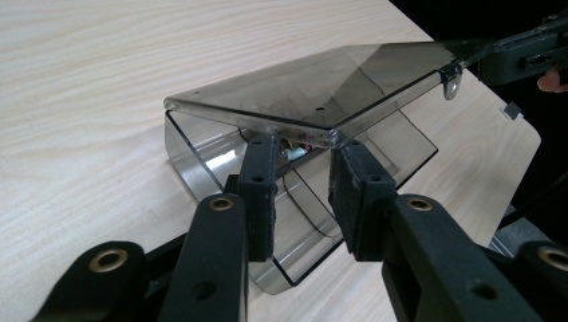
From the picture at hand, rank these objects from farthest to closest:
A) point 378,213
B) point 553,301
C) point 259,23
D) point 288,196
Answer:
point 259,23, point 288,196, point 378,213, point 553,301

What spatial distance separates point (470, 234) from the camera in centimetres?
27.2

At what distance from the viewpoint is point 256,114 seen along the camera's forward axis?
0.110 m

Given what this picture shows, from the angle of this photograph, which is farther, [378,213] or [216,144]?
[216,144]

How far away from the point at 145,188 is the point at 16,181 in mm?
67

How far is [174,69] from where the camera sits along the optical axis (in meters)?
0.253

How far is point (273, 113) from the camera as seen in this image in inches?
4.26

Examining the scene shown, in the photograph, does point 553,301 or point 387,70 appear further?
point 387,70

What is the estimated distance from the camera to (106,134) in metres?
0.198

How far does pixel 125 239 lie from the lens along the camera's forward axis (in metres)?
0.168

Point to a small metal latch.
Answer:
(452, 85)

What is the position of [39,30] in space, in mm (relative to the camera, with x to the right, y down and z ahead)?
(-191, -102, 225)

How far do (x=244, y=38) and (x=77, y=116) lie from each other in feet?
0.594

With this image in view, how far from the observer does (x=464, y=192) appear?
0.991ft

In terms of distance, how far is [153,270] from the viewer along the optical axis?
65 millimetres

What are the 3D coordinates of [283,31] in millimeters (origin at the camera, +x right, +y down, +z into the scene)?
(-1, -154, 345)

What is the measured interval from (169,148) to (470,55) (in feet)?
0.650

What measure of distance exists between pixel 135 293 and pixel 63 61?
9.26 inches
